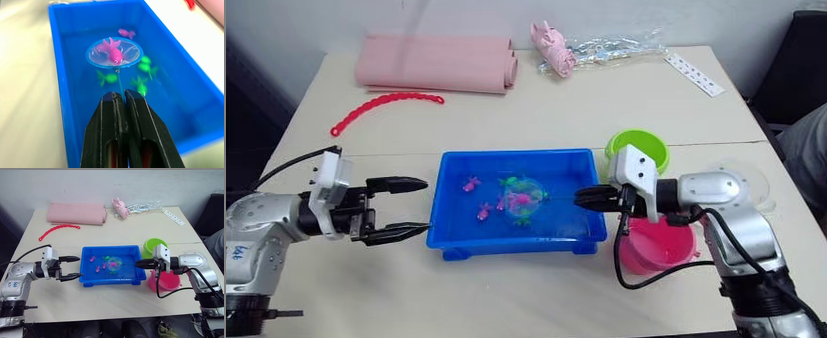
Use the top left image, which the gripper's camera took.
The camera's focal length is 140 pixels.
(1) how far is it the pink fish at x=113, y=51 to the spot at pixel x=69, y=90
Measure in inches. Answer in a sentence.
Solution: The straight-line distance between the pink fish at x=113, y=51 and the spot at pixel x=69, y=90 is 3.0 in.
(2) Is the spot at pixel x=144, y=13 less than 7 in out from the lens? Answer yes or no.
Solution: No
(3) distance camera the pink fish at x=113, y=51
Measure in inches. Answer in a sentence.
Solution: The estimated depth of the pink fish at x=113, y=51 from the camera is 7.3 in.
(4) Is it the spot at pixel x=201, y=6 or the spot at pixel x=132, y=33 that's closer to the camera? Answer in a sentence.
Solution: Checking the spot at pixel x=201, y=6 against the spot at pixel x=132, y=33, the one with less depth is the spot at pixel x=132, y=33.
(5) At what distance from the camera does the spot at pixel x=39, y=86 appear? Measure in inches. Answer in a sentence.
Solution: The estimated depth of the spot at pixel x=39, y=86 from the camera is 10.0 in.
